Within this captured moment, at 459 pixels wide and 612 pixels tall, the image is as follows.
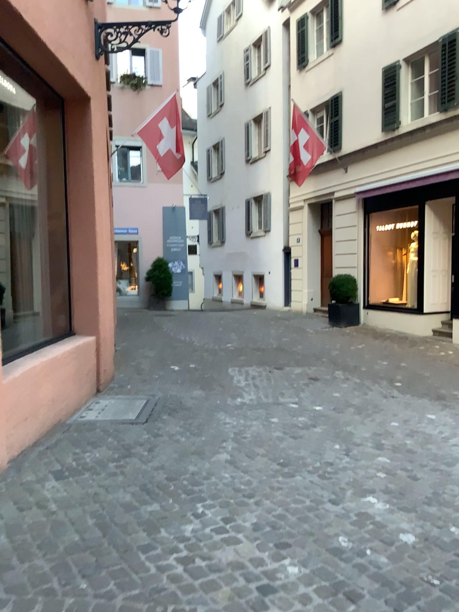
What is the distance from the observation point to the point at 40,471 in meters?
3.32

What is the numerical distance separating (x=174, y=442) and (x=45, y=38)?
138 inches

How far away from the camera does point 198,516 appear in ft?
9.13

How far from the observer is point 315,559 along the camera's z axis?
242 cm

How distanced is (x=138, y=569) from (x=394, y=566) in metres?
1.19

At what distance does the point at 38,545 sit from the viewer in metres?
2.41

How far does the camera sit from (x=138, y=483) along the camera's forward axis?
3.19 m

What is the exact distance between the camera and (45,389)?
13.6ft

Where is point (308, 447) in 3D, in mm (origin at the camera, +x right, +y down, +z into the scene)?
(632, 1168, 4031)

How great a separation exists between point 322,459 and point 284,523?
111 cm

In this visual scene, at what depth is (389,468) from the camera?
146 inches

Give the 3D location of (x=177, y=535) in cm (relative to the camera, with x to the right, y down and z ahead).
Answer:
(-26, 119, 257)

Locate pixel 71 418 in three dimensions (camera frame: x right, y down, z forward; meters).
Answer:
(-1.41, 1.07, 4.59)

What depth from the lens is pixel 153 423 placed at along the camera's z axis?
4.48 m

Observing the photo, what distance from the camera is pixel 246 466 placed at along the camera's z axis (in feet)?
11.6
